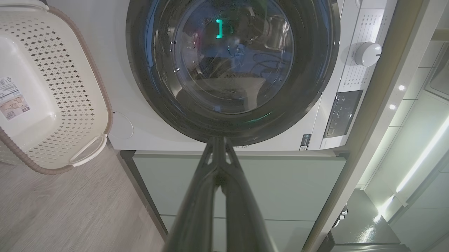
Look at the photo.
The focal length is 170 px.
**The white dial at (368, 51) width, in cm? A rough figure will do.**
Something like 6 centimetres.

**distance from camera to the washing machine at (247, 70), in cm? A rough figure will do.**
Approximately 45 centimetres.

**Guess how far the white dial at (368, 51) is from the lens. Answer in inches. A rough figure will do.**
It's about 15 inches away.

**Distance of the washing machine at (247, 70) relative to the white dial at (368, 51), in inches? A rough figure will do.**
I get 11 inches.

